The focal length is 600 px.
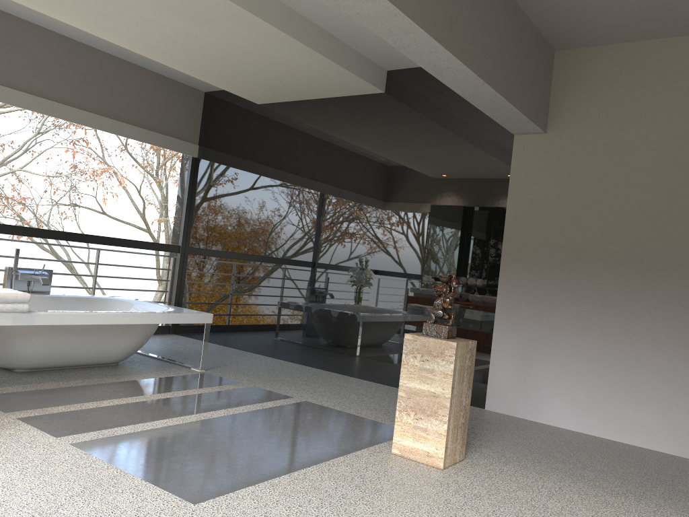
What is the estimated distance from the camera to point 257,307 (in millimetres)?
6540

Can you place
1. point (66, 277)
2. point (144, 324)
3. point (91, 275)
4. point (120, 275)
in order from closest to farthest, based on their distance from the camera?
point (144, 324) → point (66, 277) → point (120, 275) → point (91, 275)

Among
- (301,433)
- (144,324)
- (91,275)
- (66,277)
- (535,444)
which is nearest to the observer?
(301,433)

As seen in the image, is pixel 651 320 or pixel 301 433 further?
pixel 651 320

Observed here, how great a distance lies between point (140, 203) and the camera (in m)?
8.63

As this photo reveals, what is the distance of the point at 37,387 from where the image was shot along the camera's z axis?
402 cm

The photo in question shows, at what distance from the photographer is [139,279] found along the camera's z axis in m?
10.4

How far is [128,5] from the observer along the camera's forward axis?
14.5ft

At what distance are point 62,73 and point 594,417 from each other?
573 centimetres

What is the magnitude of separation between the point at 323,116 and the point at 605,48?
2.76 metres

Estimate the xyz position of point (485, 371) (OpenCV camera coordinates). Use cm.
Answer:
(118, 99, 499)

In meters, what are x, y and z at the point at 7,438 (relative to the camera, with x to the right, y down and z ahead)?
(-1.67, 0.92, 2.96)

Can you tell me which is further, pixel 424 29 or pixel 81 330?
pixel 81 330

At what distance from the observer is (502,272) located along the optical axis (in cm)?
498

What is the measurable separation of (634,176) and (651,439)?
191 cm

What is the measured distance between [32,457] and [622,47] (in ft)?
15.6

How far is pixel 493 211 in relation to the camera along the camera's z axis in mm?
5078

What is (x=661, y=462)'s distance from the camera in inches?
154

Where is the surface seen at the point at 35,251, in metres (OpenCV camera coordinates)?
(-3.72, -0.01, 7.19)

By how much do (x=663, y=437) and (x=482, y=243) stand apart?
1969 mm

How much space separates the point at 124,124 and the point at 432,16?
437 centimetres

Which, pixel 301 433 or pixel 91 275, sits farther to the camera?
pixel 91 275

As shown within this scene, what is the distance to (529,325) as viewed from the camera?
15.8ft
